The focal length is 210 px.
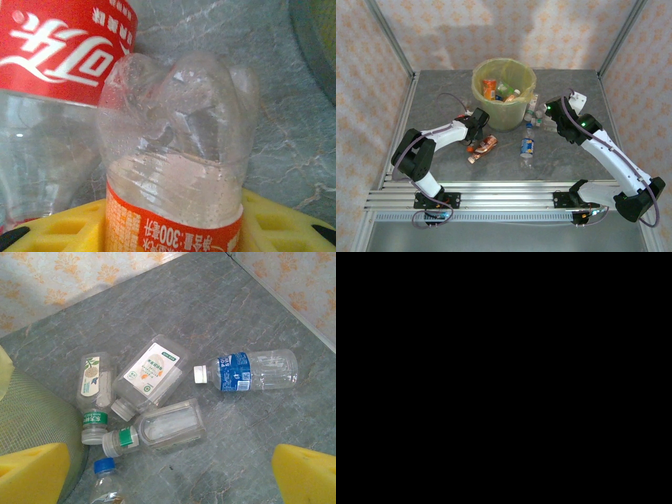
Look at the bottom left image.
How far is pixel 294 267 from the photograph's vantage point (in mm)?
441

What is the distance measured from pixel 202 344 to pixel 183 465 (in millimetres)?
235

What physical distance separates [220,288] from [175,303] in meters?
0.116

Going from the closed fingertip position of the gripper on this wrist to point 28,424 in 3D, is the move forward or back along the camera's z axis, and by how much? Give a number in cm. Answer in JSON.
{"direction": "forward", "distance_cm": 14.5}

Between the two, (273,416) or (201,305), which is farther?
(201,305)

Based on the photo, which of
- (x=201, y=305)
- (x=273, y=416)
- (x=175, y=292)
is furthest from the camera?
(x=175, y=292)

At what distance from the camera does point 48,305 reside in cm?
51.6

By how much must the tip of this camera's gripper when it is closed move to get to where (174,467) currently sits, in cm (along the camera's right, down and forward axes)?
(0.7, 11.1, 23.7)

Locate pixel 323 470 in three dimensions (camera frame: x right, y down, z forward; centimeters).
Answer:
(5.1, 3.1, 6.7)

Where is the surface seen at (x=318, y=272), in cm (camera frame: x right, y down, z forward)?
(29.0, -20.2, 39.8)

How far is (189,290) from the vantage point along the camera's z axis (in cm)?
50.2

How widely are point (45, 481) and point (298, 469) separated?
9.6 cm

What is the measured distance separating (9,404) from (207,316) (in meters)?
0.386

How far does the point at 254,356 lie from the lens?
0.334 m

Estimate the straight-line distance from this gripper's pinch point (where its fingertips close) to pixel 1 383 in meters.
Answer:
0.184

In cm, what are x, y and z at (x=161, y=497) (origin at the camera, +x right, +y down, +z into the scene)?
(-1.3, 18.6, 31.4)

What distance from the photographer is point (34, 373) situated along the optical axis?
45.9cm

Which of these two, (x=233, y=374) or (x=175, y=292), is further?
(x=175, y=292)

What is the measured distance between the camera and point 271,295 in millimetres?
458

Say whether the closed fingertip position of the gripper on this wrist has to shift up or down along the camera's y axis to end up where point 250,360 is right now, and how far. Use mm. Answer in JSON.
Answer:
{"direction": "up", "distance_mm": 60}

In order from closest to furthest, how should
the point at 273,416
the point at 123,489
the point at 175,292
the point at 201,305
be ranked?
the point at 123,489, the point at 273,416, the point at 201,305, the point at 175,292

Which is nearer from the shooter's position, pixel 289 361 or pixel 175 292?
pixel 289 361

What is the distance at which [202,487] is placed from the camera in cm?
31.1

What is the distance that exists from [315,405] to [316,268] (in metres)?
0.268

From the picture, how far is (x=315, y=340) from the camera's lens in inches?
15.45

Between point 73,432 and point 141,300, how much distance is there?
34.5 centimetres

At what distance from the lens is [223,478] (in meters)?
0.312
